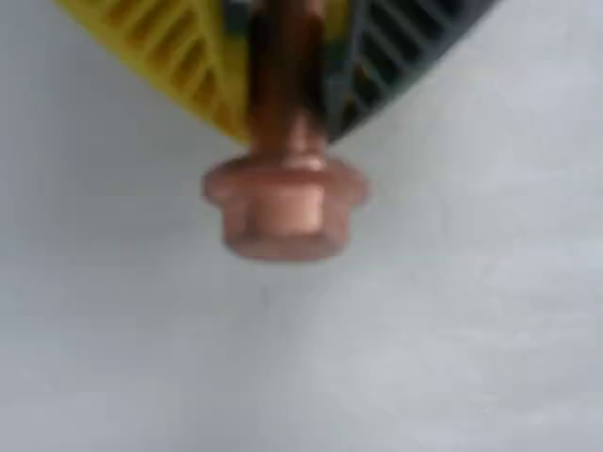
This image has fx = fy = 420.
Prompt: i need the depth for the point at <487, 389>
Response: It's 14.4cm away.

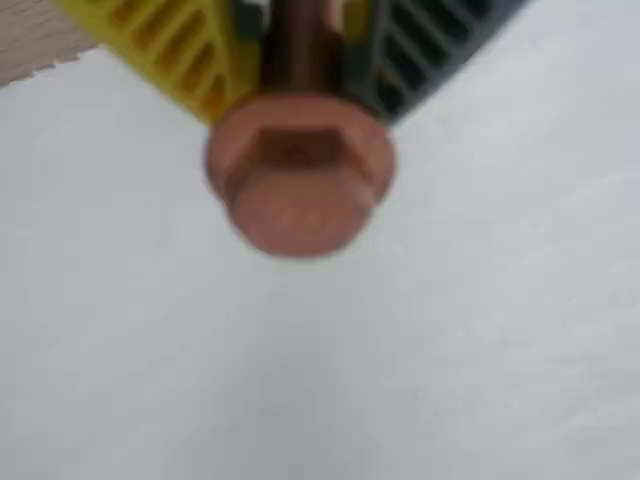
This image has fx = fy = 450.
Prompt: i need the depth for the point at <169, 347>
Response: It's 31.2cm away.

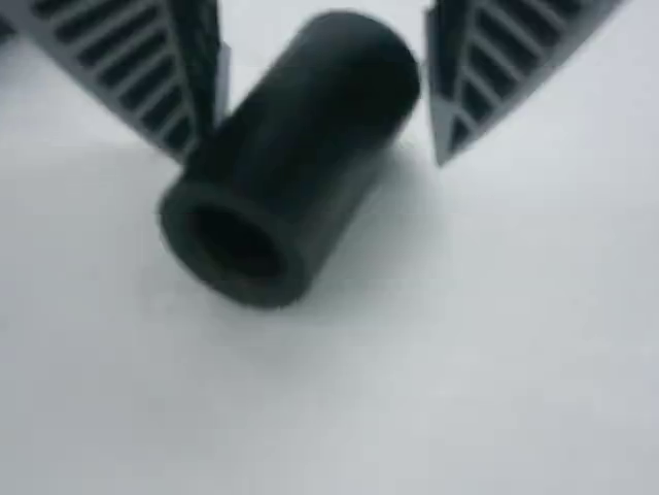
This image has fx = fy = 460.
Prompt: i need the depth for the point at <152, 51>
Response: It's 6.8cm away.

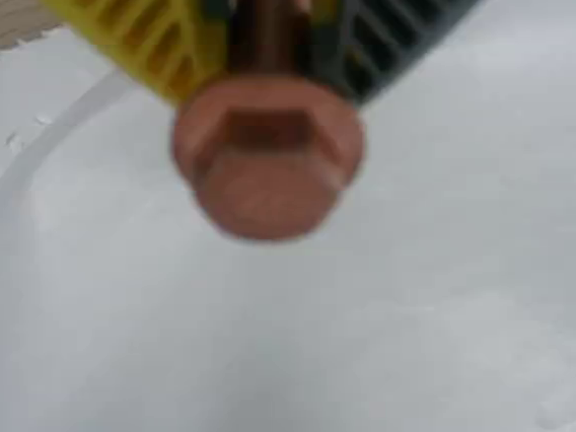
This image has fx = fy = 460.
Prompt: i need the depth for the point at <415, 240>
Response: It's 27.6cm away.

